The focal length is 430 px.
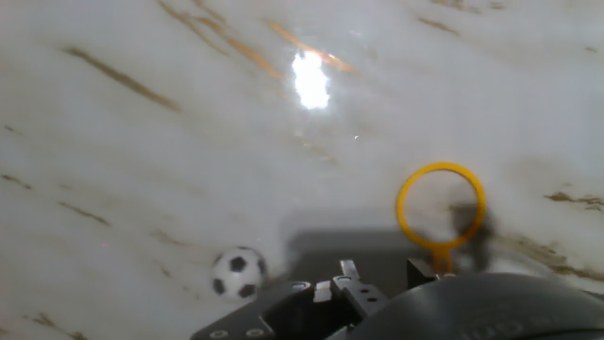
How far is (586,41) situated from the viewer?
0.291 metres

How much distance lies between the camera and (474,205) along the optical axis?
29.5 cm

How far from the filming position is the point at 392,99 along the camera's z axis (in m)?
0.294

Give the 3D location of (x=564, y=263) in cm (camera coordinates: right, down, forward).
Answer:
(17.7, 6.3, 29.6)

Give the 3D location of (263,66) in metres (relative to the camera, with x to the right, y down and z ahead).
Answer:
(-0.030, -0.072, 0.294)

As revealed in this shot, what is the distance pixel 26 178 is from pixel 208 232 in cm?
13.1

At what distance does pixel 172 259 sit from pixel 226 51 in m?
0.149

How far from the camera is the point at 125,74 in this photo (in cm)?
29.4

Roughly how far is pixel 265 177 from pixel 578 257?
0.733 ft

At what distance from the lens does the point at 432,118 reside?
0.294 metres

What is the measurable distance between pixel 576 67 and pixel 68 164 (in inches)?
13.97

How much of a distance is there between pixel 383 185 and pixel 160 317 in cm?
18.0

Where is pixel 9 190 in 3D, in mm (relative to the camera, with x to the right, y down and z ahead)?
(-207, 13, 298)

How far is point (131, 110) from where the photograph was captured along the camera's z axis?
0.295 m

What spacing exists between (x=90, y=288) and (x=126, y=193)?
2.82 inches

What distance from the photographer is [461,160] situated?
0.965 feet

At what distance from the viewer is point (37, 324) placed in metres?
0.300

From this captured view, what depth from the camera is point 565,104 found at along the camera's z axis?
29.3 centimetres
